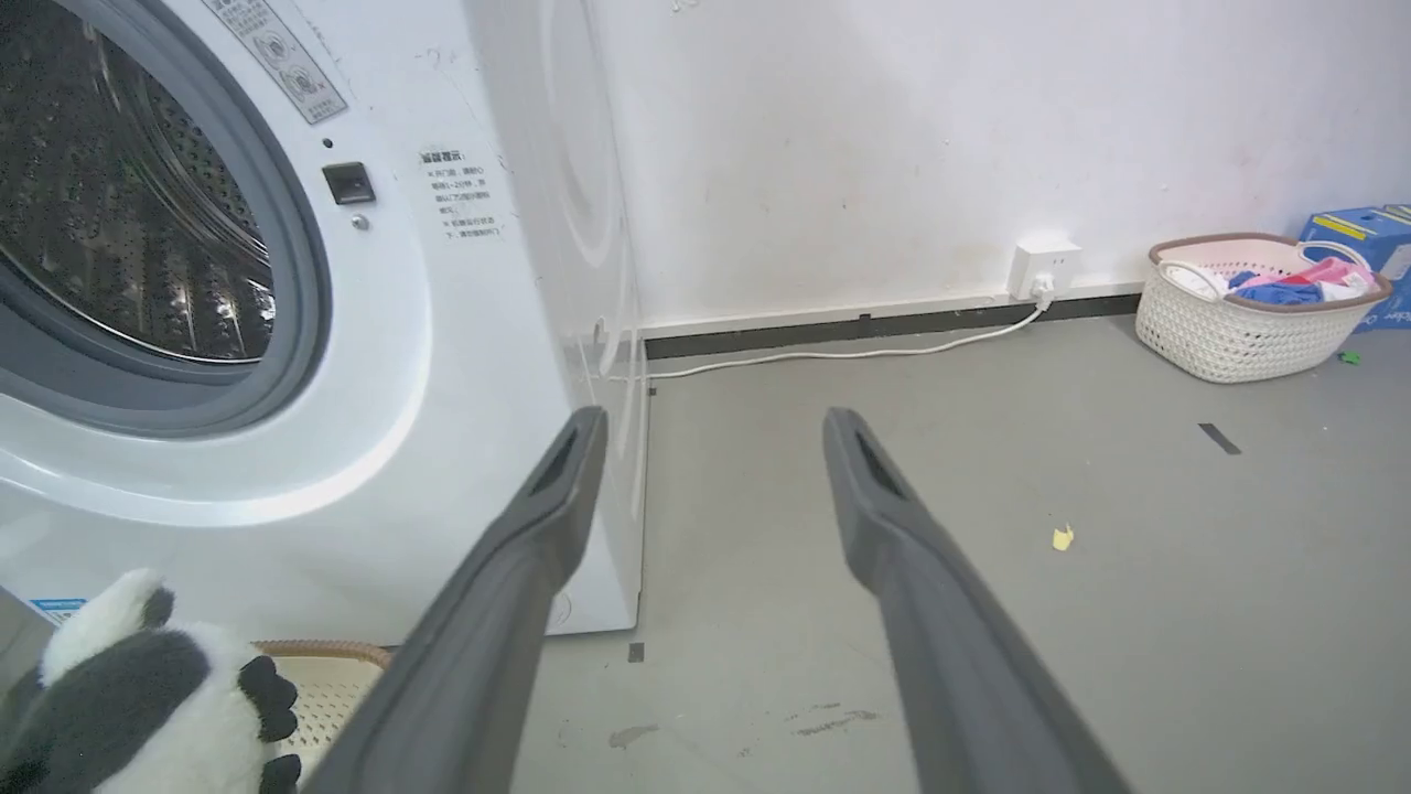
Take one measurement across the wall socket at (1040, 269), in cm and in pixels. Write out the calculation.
True size: about 10.8 cm
Edge pixels: (1011, 269), (1077, 269)
Size in pixels = 1077 - 1011 = 66 px
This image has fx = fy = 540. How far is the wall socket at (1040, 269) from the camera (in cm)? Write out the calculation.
Distance from the camera = focal length * true size / size in pixels = 540 * 10.8 / 66 = 88.4 cm
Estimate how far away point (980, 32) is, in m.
0.71
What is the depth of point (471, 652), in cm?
6.2
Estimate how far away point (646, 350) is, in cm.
98.0
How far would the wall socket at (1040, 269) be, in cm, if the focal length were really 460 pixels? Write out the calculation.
Distance from the camera = focal length * true size / size in pixels = 460 * 10.8 / 66 = 75.3 cm
